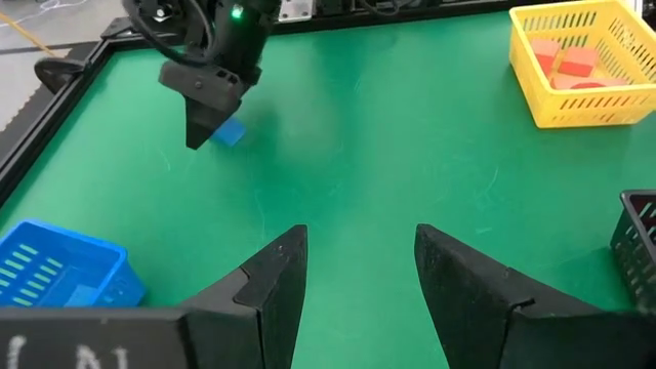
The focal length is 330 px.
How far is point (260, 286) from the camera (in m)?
0.066
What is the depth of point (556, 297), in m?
0.061
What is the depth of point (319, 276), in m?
0.268
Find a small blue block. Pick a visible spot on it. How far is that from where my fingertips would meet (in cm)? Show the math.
Where the fingertips would meet: pixel (361, 245), depth ≈ 11.0 cm
Small blue block: pixel (231, 131), depth ≈ 38.1 cm
Forward = object depth - fingertip depth = 38.1 - 11.0 = 27.1 cm
Right of the fingertips ≈ -12.5 cm
Down from the fingertips ≈ -8.4 cm
Total distance = sqrt(forward^2 + right^2 + down^2) = sqrt(27.1^2 + (-12.5)^2 + (-8.4)^2) = 31.0 cm
